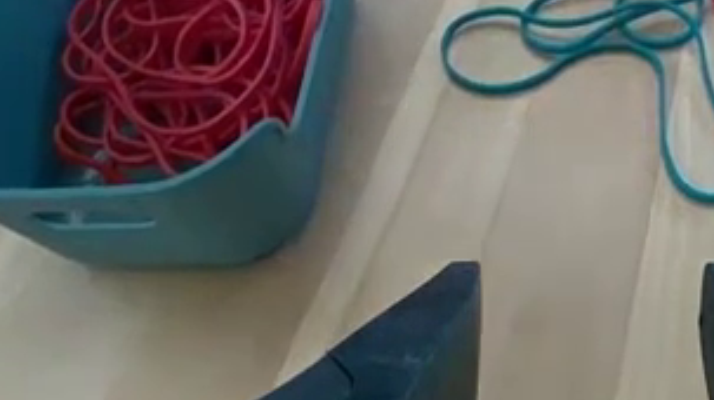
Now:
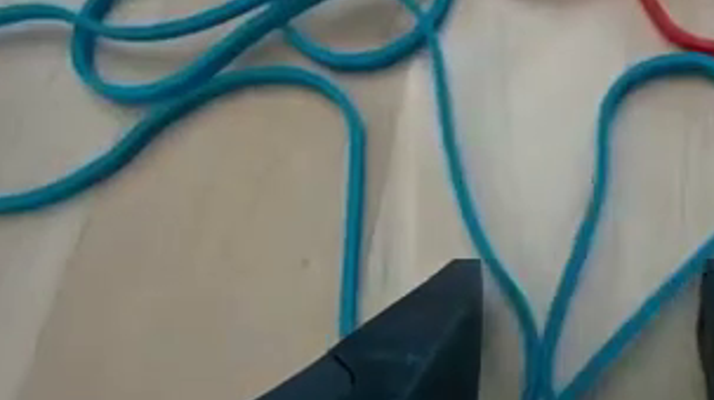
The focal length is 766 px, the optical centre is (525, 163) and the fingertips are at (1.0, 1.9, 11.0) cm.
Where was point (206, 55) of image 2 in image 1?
[585, 35]
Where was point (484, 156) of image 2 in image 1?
out of view
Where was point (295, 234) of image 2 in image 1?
[633, 110]
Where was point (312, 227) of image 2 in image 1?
[641, 108]
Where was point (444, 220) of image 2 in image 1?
[703, 107]
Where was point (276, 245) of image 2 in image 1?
[625, 114]
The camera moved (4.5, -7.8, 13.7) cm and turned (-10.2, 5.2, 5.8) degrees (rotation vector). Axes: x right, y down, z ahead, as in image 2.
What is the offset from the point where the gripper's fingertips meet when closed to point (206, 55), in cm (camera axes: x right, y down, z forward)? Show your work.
Match in image 1: (585, 35)
Lens distortion: small
With the camera's turn undone = (585, 35) rotated by (10.2, -5.2, -5.8) degrees = (496, -113)
Shift in x = 496 - 206 = 290 px
Pixels from centre = 496 - 525 = -29 px
Depth = (focal length * move right - pixels from centre * move ahead) / shift = (766 * 4.5 - (-29) * 13.7) / 290 = (3447 - (-397.3)) / 290 = 3844.3 / 290 = 13.3 cm
Right of the camera = (x - centre x) * depth / focal length = (206 - 525) * 13.3 / 766 = -5.5 cm
Down from the camera = (y - centre y) * depth / focal length = (55 - 163) * 13.3 / 766 = -1.9 cm
From the fingertips = (right, down, depth) - fingertips = (-5.5, -1.9, 13.3) - (1.0, 1.9, 11.0) = (-6.5, -3.8, 2.3) cm
Between the fingers? no
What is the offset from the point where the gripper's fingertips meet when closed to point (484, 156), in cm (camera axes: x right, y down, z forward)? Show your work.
Match in image 1: out of view, so can't triangulate
Depth ~ 12.2 cm
Right of the camera = (x - centre x) * depth / focal length = (484 - 525) * 12.2 / 766 = -0.7 cm
Down from the camera = (y - centre y) * depth / focal length = (156 - 163) * 12.2 / 766 = -0.1 cm
From the fingertips = (right, down, depth) - fingertips = (-0.7, -0.1, 12.2) - (1.0, 1.9, 11.0) = (-1.7, -2.0, 1.2) cm
Between the fingers? no
